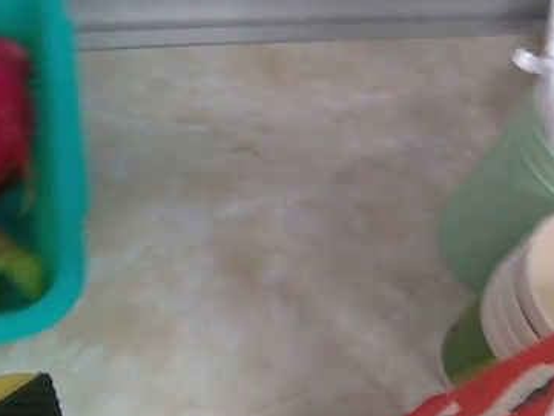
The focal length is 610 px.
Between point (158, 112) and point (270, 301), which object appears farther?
point (158, 112)

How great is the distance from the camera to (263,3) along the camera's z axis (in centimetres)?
57.0

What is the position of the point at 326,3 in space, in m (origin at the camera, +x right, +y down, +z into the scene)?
(0.049, -0.202, 0.588)

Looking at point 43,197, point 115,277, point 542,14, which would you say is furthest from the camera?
point 542,14

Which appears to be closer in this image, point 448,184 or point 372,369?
point 372,369

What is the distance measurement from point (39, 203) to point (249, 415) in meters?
0.186

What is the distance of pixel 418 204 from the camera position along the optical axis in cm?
49.6

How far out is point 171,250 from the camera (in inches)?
17.30

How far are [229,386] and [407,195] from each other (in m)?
0.211

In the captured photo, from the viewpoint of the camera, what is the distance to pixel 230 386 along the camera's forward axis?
0.401 m

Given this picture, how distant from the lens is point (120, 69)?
51.1 centimetres

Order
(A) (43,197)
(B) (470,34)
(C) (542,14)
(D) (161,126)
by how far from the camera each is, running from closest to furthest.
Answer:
(A) (43,197)
(D) (161,126)
(B) (470,34)
(C) (542,14)

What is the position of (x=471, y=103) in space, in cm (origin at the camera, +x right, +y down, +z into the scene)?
(18.9, -10.1, 56.5)

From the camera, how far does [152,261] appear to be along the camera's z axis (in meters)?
0.433

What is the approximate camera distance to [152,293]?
16.64 inches

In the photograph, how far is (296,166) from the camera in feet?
1.619

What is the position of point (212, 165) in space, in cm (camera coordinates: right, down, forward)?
(-4.9, -3.4, 48.1)

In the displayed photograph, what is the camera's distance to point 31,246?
1.294 ft

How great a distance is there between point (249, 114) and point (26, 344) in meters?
0.239

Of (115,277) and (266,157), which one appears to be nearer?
(115,277)

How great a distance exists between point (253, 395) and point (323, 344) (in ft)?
0.193

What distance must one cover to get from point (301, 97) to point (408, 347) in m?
0.233

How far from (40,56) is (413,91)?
1.048 feet
